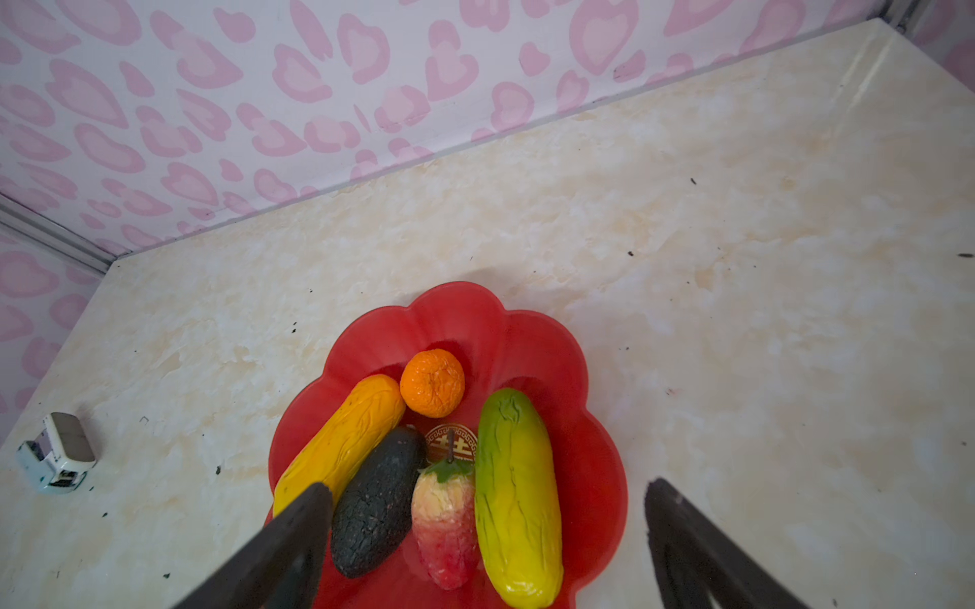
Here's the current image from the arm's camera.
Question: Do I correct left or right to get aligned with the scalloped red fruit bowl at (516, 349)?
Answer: That's right.

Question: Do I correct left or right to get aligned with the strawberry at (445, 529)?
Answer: That's left.

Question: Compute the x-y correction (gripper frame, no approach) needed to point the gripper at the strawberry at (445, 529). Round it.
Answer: To center the strawberry at (445, 529) on the tool axis, the gripper moves 2 centimetres left and 12 centimetres down.

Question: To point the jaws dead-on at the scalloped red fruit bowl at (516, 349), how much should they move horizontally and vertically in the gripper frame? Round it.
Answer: The gripper should go 3 centimetres right and 6 centimetres down.

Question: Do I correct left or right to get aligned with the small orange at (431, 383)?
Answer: That's left.

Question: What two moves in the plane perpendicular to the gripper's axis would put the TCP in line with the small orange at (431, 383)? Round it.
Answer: To line the gripper up with the small orange at (431, 383) in its own frame, it should move 4 centimetres left and 8 centimetres down.

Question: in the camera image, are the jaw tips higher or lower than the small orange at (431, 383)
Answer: The jaw tips are lower in the camera image.

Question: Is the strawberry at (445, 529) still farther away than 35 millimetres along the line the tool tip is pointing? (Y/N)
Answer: Y

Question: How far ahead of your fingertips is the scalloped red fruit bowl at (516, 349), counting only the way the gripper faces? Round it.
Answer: 16 centimetres ahead.

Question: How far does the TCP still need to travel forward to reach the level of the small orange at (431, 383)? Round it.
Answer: Estimated 15 centimetres.

